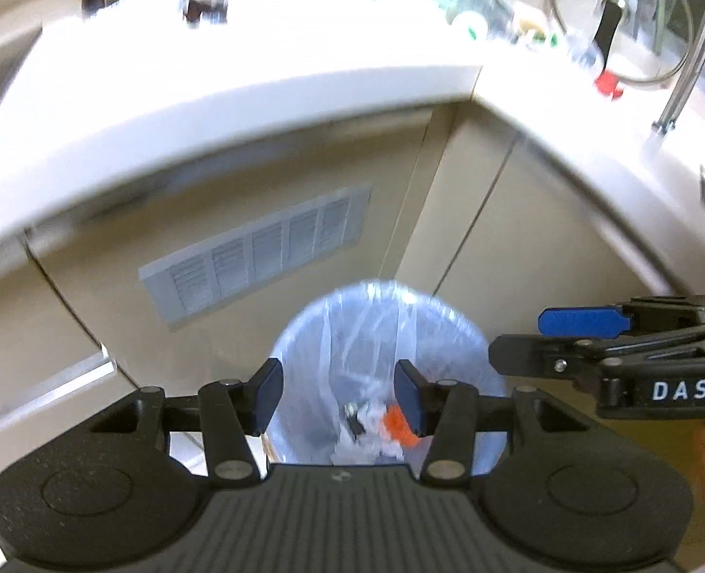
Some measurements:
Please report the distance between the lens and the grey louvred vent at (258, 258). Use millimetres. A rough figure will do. Around 317 mm
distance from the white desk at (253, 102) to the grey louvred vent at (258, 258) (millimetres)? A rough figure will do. Around 164 mm
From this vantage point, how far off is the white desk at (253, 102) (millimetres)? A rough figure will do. Around 175 mm
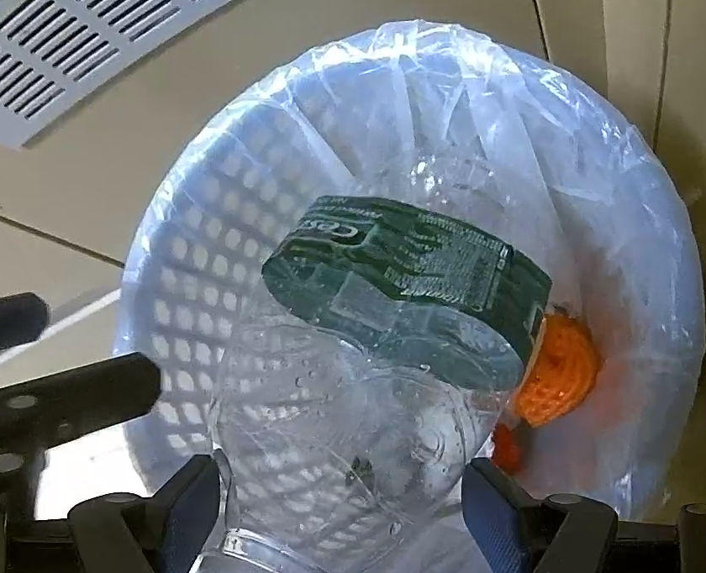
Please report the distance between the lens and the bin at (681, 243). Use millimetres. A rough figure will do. Around 195 mm
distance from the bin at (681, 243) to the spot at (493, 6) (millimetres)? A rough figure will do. Around 190 mm
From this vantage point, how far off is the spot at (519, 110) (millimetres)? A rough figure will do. Around 243 mm
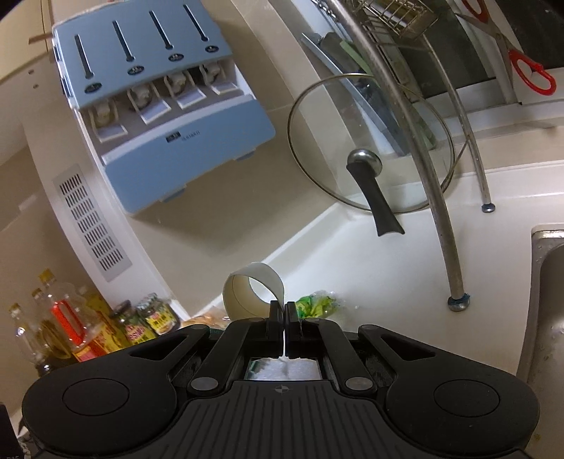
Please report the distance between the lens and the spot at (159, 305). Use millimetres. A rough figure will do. Around 557 mm
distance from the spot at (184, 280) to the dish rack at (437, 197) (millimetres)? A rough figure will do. Around 403 mm
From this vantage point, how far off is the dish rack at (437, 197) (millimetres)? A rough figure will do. Around 207 mm
